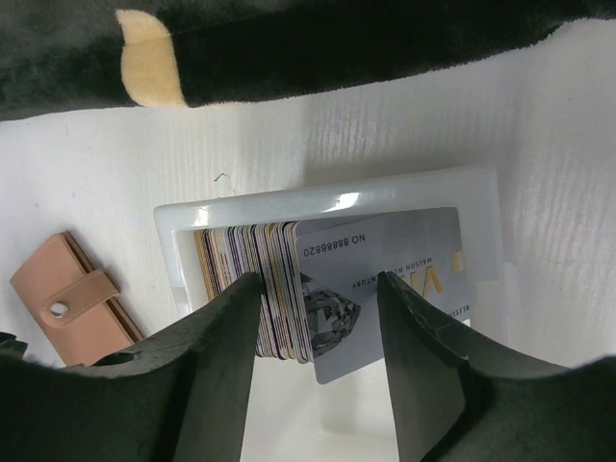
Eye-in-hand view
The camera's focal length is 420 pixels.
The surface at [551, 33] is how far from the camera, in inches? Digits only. 5.8
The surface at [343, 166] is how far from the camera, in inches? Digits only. 8.0
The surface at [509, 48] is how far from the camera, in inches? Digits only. 6.1
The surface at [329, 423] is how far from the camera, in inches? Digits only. 9.8
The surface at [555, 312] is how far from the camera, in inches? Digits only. 7.1
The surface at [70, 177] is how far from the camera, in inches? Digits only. 11.4
